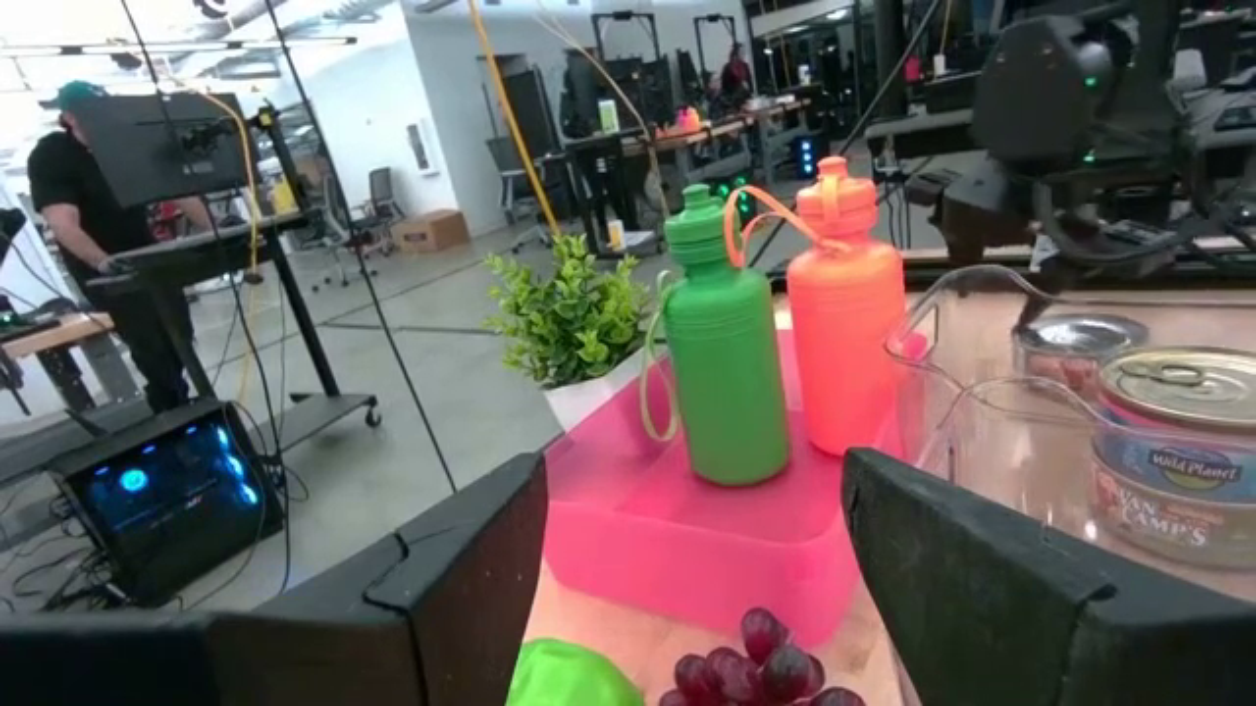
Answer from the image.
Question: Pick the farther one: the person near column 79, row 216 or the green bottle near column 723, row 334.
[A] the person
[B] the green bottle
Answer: A

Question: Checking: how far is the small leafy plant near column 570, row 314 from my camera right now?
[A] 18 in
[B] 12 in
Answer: A

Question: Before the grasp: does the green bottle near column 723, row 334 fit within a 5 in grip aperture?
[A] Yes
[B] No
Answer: A

